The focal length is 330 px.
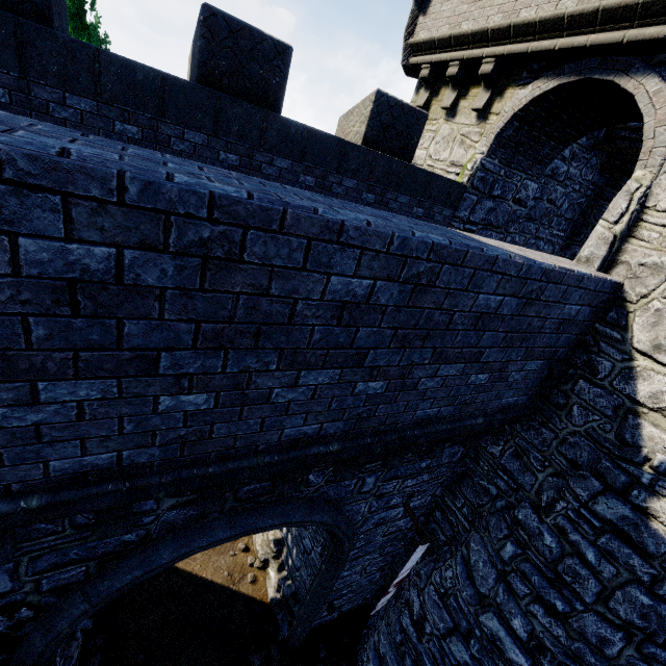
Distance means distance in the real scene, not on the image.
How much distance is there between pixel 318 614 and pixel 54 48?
40.0ft

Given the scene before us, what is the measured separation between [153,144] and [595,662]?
9.96m

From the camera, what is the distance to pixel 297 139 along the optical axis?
5375 mm

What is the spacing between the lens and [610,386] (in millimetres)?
5172

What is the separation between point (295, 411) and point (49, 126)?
283 cm

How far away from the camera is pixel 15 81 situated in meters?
3.80

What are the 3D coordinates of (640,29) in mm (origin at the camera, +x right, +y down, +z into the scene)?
(4275, -4217, 4629)

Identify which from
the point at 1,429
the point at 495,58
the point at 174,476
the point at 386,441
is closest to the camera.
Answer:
the point at 1,429

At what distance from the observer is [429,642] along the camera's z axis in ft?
23.4

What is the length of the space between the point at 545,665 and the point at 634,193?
753cm

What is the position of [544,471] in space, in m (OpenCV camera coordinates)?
(3.80, 2.49, 5.97)

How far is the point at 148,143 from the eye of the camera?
15.1 feet

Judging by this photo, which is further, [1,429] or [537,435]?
[537,435]

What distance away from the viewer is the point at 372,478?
595cm

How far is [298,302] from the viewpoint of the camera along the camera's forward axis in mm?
2674

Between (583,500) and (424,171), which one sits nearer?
(583,500)

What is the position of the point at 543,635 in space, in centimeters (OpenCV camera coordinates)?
(345, 495, 545)

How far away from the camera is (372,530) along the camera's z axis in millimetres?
7270

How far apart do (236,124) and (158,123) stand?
3.44ft

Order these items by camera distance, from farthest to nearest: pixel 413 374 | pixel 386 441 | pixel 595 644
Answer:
pixel 595 644, pixel 386 441, pixel 413 374

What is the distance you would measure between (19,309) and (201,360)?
1084 millimetres

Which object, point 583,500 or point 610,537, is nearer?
point 610,537

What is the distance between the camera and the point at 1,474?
2.38 meters
